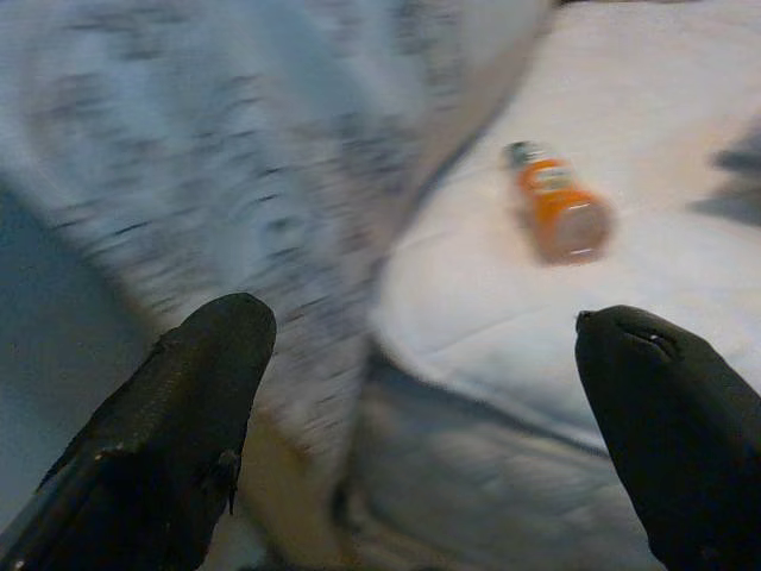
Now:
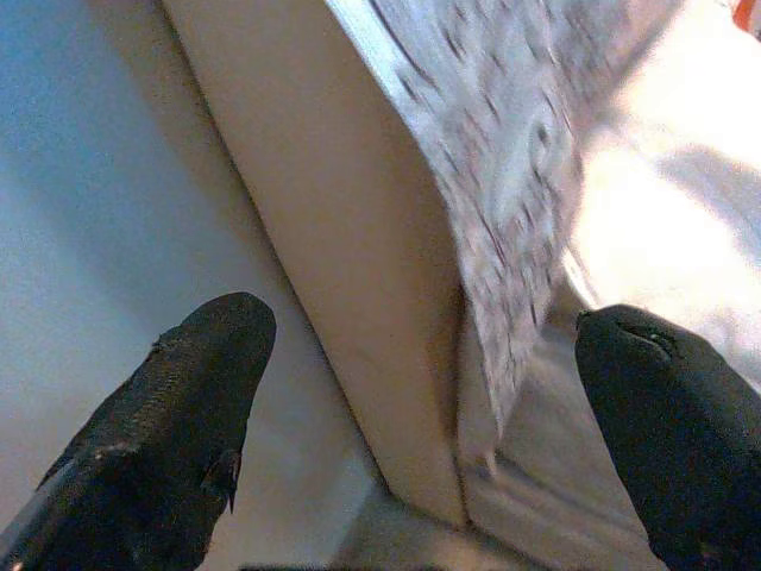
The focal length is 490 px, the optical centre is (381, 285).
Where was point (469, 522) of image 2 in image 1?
out of view
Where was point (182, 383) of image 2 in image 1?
on the gripper
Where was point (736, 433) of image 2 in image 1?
on the gripper
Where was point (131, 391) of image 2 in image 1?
on the gripper
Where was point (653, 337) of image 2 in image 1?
on the gripper
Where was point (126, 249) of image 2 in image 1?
out of view
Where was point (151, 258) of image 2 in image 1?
out of view
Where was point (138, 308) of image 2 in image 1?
out of view
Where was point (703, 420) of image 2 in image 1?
on the gripper
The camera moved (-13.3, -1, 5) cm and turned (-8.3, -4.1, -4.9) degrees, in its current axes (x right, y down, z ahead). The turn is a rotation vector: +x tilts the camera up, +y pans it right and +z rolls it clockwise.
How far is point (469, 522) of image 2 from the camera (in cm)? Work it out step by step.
Match in image 1: out of view, so can't triangulate
Estimated depth ≈ 68.5 cm
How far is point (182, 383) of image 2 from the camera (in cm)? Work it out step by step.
Match in image 1: it moves with the camera, so can't triangulate
Estimated depth ≈ 6.7 cm
